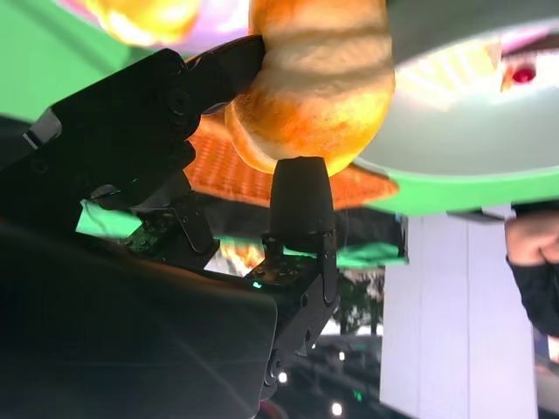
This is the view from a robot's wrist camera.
Pixel (394,389) vs pixel (514,372): is the first one farther from the camera? Answer: yes
Please tell me the depth of pixel (368,282) as seen from the camera. In m, please. Round it. Answer: 3.6 m
Distance of pixel (288,246) relative to pixel (394,389) (m)? Round it. Answer: 3.1 m
i need the depth for pixel (507,282)
In m, please. Round it. Answer: 2.2 m
What's the 3D distance pixel (507,282) to pixel (514,372) (m)? Round it. Answer: 0.5 m
Range to pixel (421,400) (m)? Round it. Answer: 2.5 m
